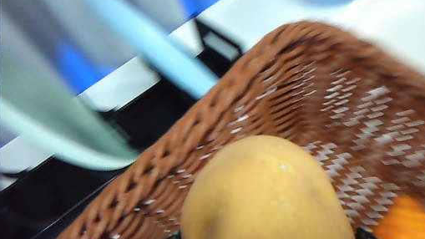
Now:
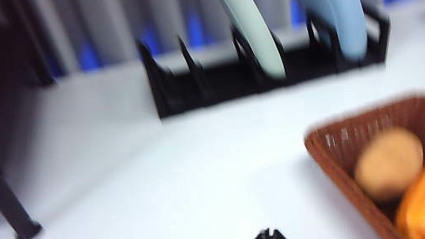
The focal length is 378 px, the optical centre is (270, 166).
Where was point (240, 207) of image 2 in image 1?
out of view
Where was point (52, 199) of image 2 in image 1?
out of view
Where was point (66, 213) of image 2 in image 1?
out of view
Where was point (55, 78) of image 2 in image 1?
out of view
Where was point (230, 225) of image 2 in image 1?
out of view
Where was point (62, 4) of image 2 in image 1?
out of view
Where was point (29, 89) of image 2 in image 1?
out of view
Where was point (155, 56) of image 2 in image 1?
out of view
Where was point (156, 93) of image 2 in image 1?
out of view
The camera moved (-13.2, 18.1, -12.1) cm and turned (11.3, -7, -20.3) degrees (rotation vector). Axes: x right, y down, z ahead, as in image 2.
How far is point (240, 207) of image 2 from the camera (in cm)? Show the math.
Same point in image 1: out of view, so can't triangulate
Depth by eye ≈ 44.4 cm
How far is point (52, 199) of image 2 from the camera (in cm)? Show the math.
Same point in image 1: out of view, so can't triangulate
Depth by eye ≈ 47.0 cm
